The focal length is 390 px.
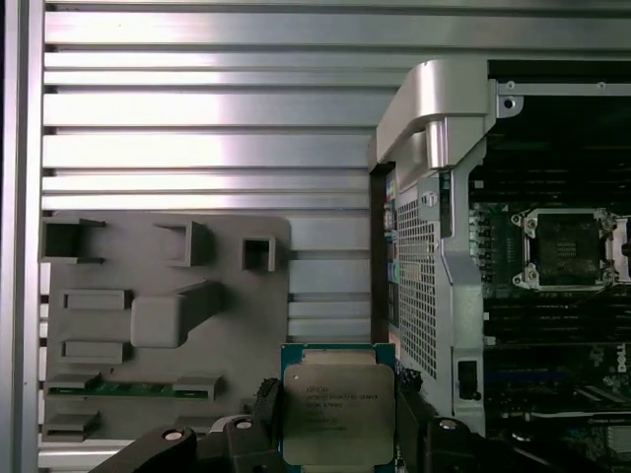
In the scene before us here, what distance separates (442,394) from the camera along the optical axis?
21.4 cm

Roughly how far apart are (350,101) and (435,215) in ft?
0.660

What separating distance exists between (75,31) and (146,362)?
0.323 meters

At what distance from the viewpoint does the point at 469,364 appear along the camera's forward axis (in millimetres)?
200

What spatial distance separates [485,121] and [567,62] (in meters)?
0.054

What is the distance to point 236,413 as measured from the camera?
35.5 centimetres

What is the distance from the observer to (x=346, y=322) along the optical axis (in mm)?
369

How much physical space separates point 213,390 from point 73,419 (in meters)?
0.128

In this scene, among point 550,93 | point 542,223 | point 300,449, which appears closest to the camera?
point 300,449

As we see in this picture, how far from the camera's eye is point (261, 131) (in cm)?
37.2

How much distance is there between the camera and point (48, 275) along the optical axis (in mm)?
363

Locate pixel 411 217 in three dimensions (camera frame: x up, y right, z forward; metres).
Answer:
(0.017, 0.068, 0.274)

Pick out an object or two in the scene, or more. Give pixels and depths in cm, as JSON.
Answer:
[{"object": "fixture block", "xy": [168, 325], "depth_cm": 22.0}, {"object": "cpu", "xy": [338, 412], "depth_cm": 14.8}]

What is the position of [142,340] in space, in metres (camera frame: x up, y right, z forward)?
(-0.056, -0.097, 0.220)

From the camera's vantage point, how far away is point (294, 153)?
372 mm

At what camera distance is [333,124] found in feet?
1.225

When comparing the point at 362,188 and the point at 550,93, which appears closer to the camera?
the point at 550,93

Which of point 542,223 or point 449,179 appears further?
point 542,223
